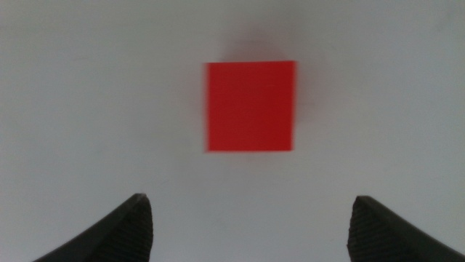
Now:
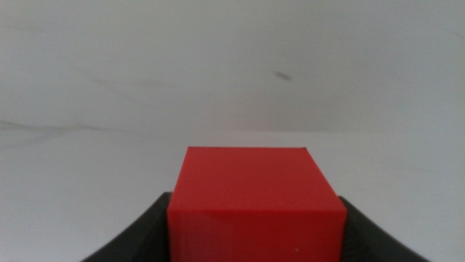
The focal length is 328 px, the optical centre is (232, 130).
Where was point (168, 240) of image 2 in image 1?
on the gripper
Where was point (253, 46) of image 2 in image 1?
out of view
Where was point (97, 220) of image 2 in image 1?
out of view
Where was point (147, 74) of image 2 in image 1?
out of view
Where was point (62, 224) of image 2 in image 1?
out of view
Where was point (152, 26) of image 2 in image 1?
out of view
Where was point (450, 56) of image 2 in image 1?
out of view
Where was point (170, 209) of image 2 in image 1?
on the gripper
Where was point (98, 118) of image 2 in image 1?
out of view
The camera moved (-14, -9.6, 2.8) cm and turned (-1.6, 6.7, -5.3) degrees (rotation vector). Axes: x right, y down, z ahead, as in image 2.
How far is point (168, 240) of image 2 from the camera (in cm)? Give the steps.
Match in image 1: it moves with the camera, so can't triangulate
Depth ≈ 9.9 cm
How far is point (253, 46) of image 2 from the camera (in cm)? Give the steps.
Match in image 1: out of view, so can't triangulate
Depth ≈ 17.5 cm
